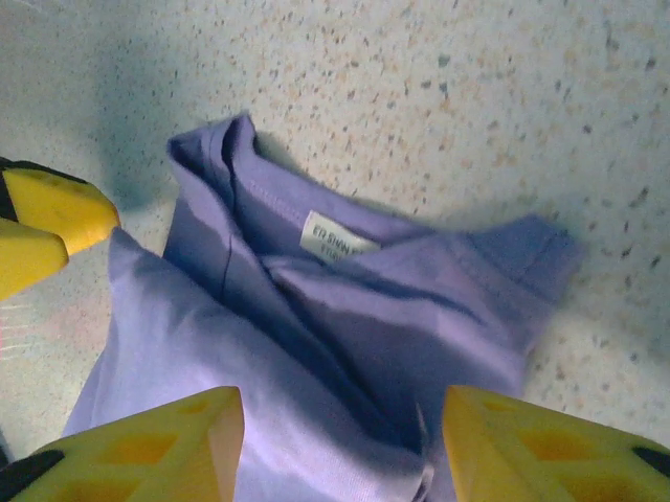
Q: Robot, how far forward along the approach axis is the cloth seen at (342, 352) from your fingertips (centimetres)? Digits only.
A: 4.7
